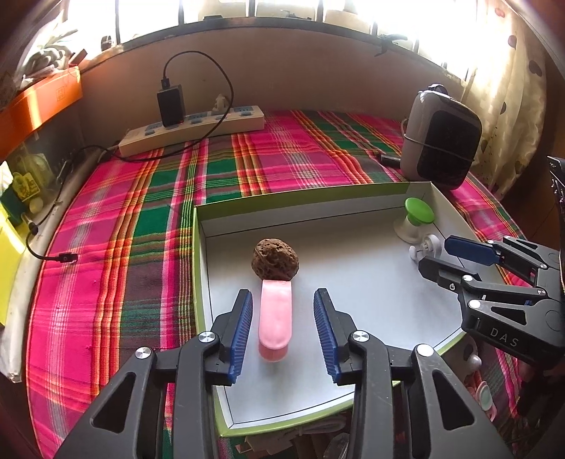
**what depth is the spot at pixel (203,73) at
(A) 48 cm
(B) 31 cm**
B

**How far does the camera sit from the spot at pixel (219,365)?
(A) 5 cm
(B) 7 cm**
B

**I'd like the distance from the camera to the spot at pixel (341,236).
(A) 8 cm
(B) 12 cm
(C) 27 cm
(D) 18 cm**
D

